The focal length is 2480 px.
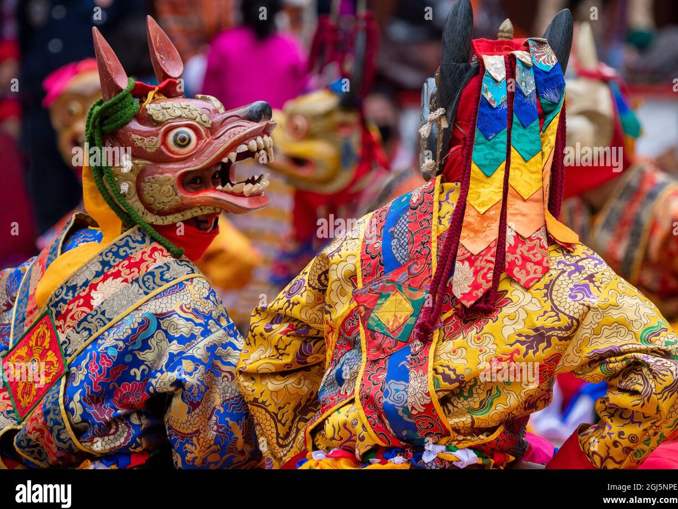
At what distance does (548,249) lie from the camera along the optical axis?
6.69m

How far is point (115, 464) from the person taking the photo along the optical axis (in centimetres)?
729

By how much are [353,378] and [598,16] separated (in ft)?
51.2

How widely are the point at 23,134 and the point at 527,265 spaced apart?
9839 mm

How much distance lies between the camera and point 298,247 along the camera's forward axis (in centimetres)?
1366

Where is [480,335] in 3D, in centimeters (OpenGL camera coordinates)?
(37, -21, -652)

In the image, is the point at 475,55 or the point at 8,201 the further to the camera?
the point at 8,201

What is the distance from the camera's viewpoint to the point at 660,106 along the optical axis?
18.8 meters

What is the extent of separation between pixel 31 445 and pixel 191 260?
0.90 meters

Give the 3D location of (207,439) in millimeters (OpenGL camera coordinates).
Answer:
(-385, -539, -7259)

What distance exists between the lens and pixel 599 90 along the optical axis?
1154 centimetres

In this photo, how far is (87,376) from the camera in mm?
7252

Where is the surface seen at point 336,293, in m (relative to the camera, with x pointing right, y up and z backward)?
(-0.01, -0.11, -7.05)

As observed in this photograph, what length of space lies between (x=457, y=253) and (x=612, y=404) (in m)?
0.60

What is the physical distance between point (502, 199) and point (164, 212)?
1.39 m

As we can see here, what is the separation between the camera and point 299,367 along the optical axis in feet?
24.2

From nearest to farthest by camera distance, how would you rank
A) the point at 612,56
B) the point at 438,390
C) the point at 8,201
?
1. the point at 438,390
2. the point at 8,201
3. the point at 612,56

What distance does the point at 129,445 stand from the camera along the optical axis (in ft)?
23.9

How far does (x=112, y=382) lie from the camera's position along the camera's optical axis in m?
7.23

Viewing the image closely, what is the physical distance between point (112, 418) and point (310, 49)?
23.1ft

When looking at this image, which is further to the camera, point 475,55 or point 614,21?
point 614,21

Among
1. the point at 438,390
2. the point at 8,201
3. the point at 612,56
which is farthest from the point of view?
the point at 612,56
